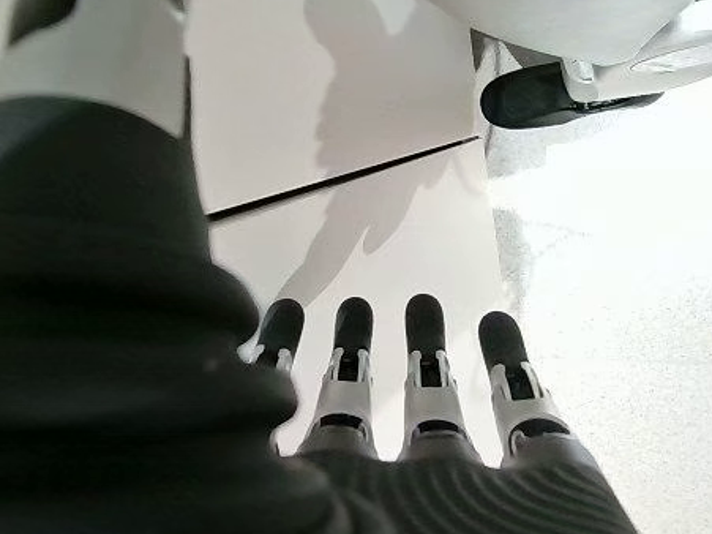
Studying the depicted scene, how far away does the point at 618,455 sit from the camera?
2.198 feet

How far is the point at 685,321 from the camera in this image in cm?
60.3

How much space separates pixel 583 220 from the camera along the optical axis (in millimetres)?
611

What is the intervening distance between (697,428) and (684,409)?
27mm

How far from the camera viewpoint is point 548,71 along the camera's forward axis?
1.721 ft

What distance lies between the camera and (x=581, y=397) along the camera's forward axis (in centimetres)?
66.7

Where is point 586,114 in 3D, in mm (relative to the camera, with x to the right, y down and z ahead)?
(267, -177, 555)

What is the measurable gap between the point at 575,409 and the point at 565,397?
1.9 centimetres

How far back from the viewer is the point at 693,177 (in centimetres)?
55.7

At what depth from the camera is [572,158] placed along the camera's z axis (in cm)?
59.5

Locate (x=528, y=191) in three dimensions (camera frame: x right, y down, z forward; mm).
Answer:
(221, -97, 623)

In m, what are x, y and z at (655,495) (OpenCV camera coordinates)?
(0.383, 0.287, 0.666)

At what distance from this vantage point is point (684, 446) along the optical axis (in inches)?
25.17

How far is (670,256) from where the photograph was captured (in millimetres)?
590

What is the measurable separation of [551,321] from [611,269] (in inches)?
3.97
